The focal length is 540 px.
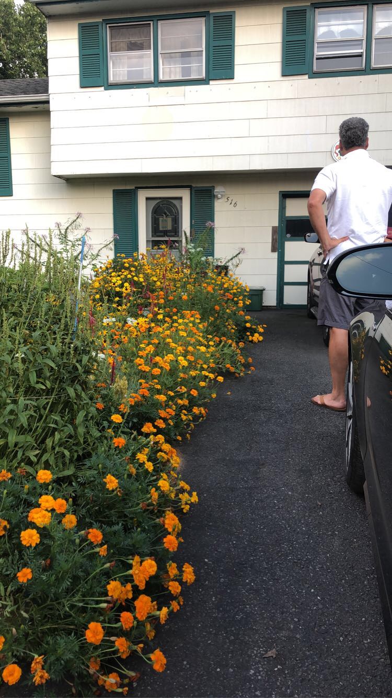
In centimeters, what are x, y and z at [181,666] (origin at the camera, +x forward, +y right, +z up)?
(180, -5, -107)

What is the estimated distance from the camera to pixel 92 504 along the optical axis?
89.2 inches

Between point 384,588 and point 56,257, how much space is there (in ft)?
8.41

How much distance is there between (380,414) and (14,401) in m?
1.65

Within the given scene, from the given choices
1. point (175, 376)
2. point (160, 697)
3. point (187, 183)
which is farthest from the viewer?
point (187, 183)

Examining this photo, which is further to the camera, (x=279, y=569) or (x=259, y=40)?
(x=259, y=40)

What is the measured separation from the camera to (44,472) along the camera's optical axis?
80.7 inches

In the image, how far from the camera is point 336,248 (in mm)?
3986

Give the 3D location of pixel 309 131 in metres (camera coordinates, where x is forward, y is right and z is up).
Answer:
(9.25, 1.96, 3.74)

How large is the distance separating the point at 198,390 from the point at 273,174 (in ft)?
22.9

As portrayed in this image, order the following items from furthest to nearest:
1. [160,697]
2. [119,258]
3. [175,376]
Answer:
[119,258] → [175,376] → [160,697]

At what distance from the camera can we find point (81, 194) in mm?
10844

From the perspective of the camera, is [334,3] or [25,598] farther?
[334,3]

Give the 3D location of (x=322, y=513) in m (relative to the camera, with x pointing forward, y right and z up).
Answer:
(2.79, 0.66, -0.86)

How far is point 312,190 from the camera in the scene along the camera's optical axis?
13.1 ft

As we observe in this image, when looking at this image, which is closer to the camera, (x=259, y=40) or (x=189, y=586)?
(x=189, y=586)

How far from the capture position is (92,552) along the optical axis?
6.40 feet

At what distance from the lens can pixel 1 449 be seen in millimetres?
2455

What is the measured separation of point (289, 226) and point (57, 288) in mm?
7878

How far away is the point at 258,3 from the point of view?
364 inches

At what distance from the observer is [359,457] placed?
8.93ft

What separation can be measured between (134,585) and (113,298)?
14.6ft

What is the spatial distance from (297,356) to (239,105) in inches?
206
